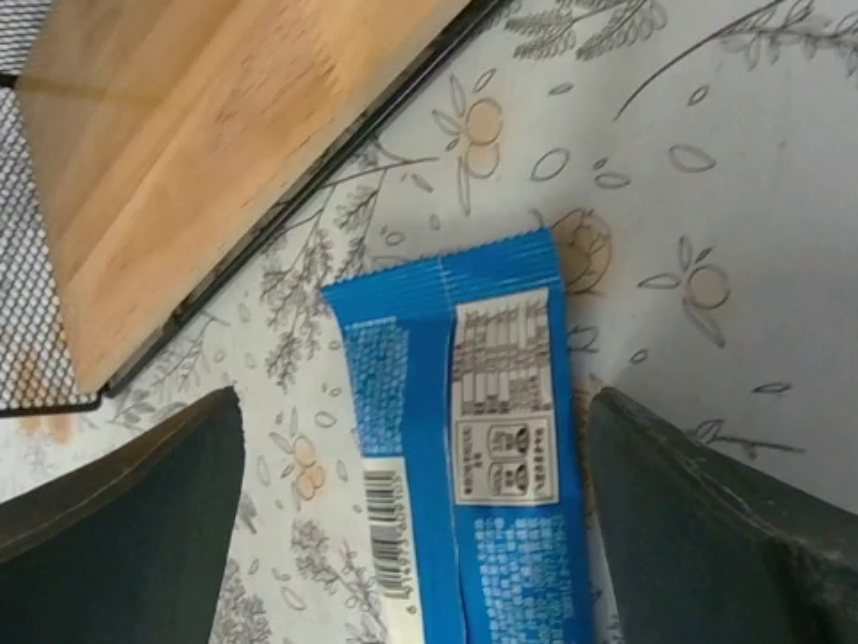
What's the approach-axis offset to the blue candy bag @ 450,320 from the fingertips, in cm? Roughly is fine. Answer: ~2 cm
